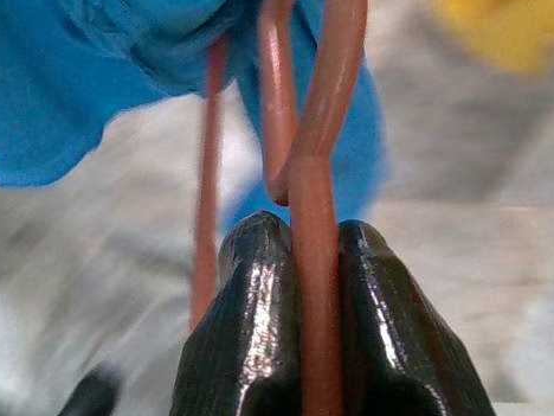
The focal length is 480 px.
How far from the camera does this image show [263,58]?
11.9 cm

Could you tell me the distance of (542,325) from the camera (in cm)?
71.7

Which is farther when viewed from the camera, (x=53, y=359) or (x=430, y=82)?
(x=430, y=82)

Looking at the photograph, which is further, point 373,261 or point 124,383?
point 124,383

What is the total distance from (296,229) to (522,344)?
29.50 inches

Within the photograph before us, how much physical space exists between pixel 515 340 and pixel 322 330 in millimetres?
748

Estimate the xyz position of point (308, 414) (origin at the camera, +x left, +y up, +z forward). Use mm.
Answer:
(-4, -28, 64)

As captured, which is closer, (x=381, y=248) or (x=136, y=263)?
(x=381, y=248)

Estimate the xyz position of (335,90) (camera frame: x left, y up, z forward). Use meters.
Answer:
(-0.010, 0.020, 0.083)

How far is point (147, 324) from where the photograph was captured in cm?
72.4

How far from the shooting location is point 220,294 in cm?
6.9

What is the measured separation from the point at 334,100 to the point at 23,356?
2.610ft

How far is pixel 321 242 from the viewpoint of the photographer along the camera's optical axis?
77 mm

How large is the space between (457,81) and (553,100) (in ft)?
0.547

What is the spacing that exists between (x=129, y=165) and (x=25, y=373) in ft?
1.232

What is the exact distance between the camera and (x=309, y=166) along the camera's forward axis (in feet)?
0.274

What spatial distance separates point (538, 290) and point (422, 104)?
0.367 m

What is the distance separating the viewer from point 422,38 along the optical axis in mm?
913

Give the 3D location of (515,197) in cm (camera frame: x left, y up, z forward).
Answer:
(-39.5, 1.7, 79.4)

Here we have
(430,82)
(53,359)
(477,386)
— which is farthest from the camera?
(430,82)

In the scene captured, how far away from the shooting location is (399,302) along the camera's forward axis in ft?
0.214

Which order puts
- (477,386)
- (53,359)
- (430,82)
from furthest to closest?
(430,82) > (53,359) > (477,386)

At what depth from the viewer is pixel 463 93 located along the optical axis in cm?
86.6
